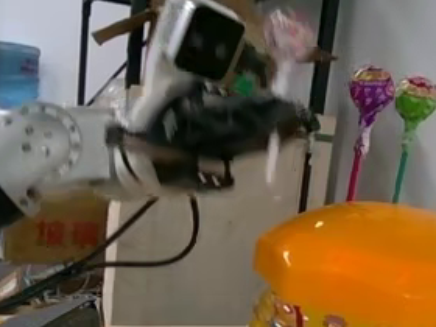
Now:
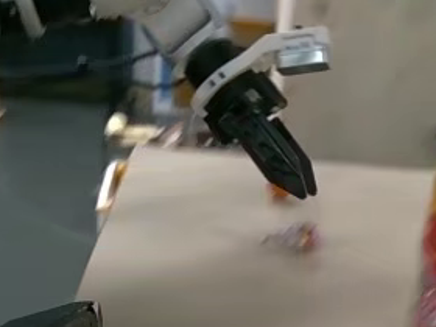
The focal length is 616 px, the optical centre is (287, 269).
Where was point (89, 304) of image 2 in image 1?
on the gripper
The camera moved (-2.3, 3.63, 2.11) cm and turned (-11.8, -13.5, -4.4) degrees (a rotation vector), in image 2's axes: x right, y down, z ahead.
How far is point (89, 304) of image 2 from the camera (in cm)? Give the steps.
Same point in image 1: it moves with the camera, so can't triangulate
Estimated depth ~ 10.1 cm
